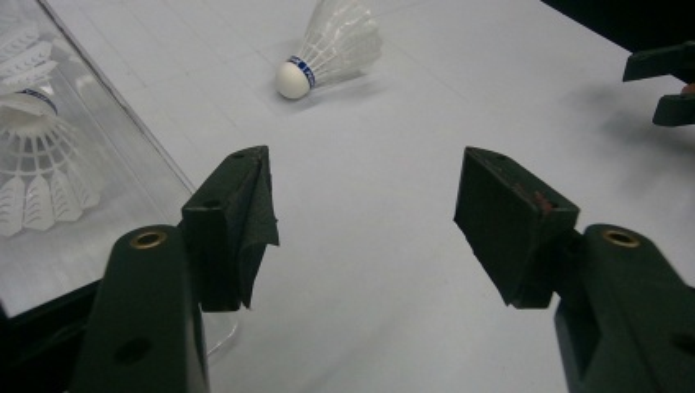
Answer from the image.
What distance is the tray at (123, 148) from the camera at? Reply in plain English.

The camera depth at the tray at (123, 148) is 207 millimetres.

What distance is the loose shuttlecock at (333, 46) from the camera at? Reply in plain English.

The camera depth at the loose shuttlecock at (333, 46) is 249 millimetres.

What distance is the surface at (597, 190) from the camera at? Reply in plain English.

The camera depth at the surface at (597, 190) is 273 millimetres.

